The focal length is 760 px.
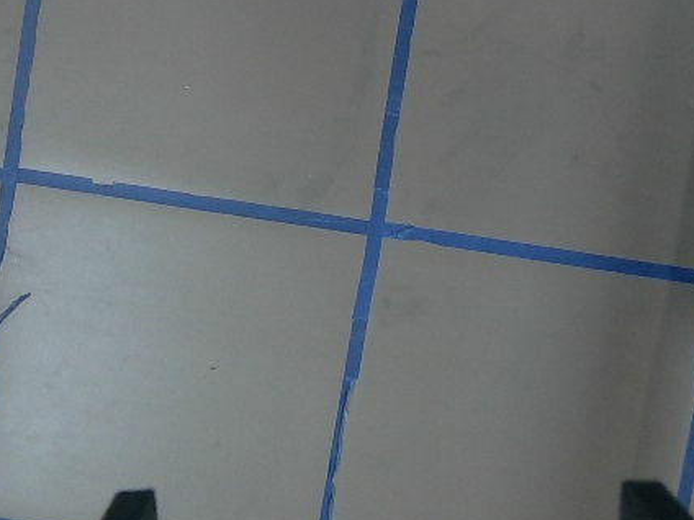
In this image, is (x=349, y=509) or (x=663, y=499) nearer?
(x=663, y=499)

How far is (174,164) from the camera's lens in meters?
0.501

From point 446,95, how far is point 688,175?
17.0cm

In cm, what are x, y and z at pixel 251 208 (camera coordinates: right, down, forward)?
(-6.4, -3.4, 50.5)

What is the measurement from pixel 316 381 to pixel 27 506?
217 millimetres

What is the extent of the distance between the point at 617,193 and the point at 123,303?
1.111 feet

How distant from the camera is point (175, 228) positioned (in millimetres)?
506

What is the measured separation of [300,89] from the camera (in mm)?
498

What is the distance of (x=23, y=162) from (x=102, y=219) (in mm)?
64

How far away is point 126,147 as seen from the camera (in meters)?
0.499

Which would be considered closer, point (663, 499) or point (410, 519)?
point (663, 499)

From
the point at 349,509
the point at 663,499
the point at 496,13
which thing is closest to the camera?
the point at 663,499

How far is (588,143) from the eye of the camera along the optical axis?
50.7 centimetres

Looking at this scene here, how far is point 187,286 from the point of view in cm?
51.0

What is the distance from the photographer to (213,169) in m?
0.502

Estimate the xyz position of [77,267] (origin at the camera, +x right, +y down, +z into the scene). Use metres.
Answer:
(-0.180, 0.005, 0.507)

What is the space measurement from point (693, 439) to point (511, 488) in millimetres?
128

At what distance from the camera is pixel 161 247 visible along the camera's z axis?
50.7 cm

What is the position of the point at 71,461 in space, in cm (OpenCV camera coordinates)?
(-18.8, 13.8, 52.1)

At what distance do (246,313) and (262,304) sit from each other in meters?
0.012

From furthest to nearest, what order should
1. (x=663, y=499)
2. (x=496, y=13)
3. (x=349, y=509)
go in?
(x=349, y=509) > (x=496, y=13) > (x=663, y=499)

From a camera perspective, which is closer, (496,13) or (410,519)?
(496,13)

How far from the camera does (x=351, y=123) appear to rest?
1.644 feet
